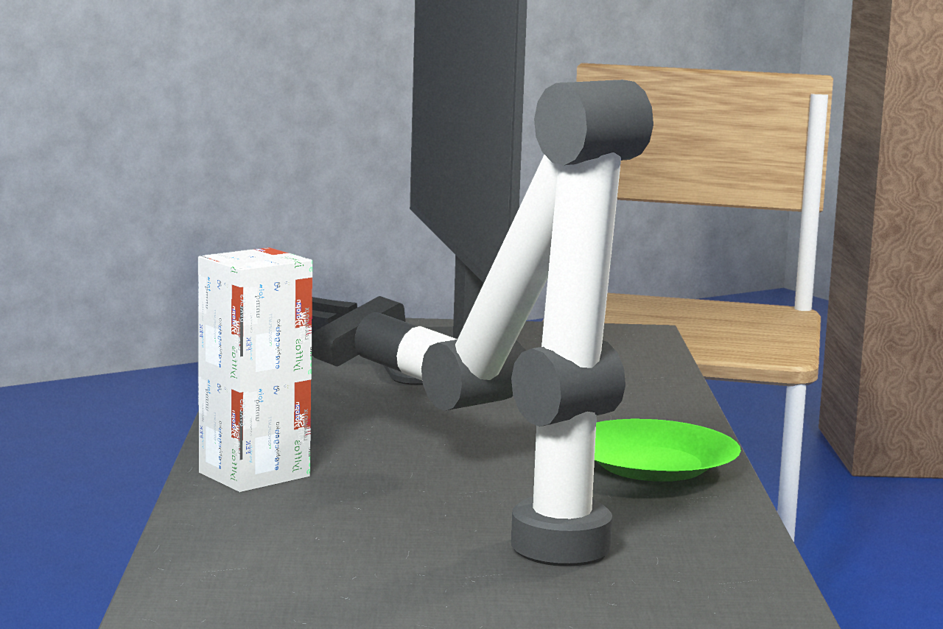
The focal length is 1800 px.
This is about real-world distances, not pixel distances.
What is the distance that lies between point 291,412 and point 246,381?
59 millimetres

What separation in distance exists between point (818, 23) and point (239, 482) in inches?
153.27

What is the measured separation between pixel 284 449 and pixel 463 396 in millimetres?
165

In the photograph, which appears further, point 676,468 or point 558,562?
point 676,468

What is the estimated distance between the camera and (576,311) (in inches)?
54.41

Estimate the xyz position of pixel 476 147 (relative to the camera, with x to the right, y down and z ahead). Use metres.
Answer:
(0.005, -0.174, 1.877)

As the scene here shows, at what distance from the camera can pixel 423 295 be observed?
464.6 centimetres

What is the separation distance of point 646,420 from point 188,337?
8.792 feet

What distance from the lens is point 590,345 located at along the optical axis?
54.88 inches

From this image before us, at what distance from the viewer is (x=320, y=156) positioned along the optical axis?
438.9 cm

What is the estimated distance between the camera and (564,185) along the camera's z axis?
1.36m

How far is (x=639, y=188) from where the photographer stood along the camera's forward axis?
9.909 feet

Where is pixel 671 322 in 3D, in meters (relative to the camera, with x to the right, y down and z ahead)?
(0.322, 0.012, 2.888)

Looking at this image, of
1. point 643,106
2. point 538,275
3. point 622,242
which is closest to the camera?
point 643,106

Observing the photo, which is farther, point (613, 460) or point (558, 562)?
point (613, 460)

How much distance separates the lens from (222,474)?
5.196 feet

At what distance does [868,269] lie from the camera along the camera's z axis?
3528mm
